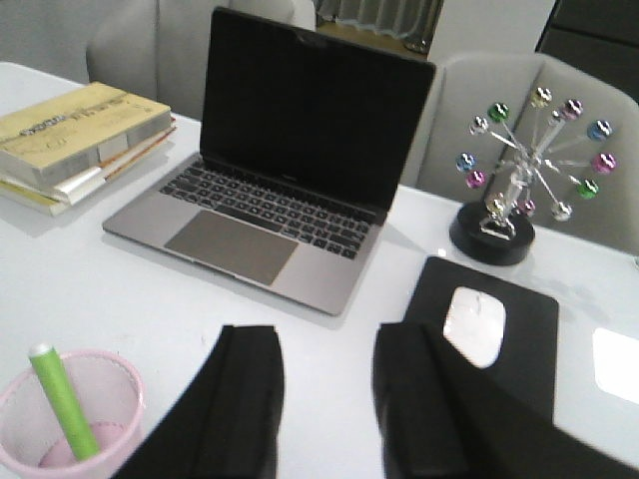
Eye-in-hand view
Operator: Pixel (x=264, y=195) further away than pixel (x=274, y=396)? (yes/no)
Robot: yes
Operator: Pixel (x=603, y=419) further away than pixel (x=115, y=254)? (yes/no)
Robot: no
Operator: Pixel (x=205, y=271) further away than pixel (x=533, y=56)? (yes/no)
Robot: no
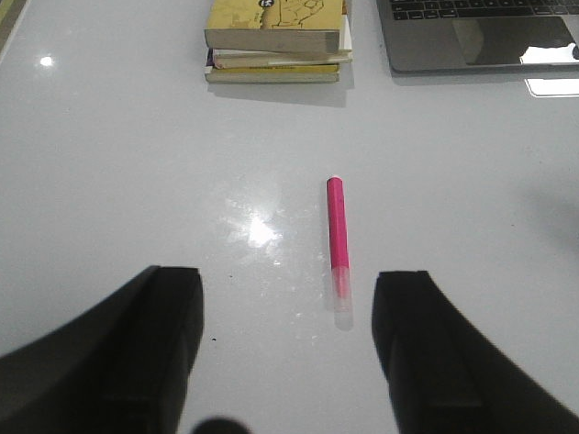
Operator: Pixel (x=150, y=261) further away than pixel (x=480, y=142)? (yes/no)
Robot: no
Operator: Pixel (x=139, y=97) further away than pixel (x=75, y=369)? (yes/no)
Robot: yes
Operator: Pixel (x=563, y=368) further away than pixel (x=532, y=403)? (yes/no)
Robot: yes
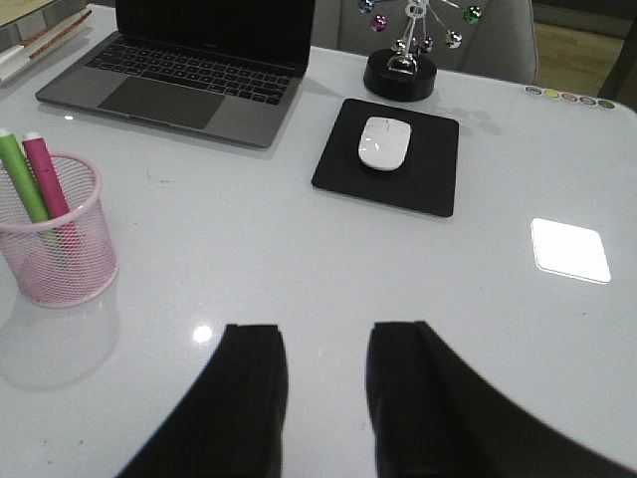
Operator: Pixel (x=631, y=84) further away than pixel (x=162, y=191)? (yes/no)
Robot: yes
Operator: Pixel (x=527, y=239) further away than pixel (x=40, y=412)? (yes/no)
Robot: yes
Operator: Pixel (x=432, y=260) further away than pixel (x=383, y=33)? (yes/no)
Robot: no
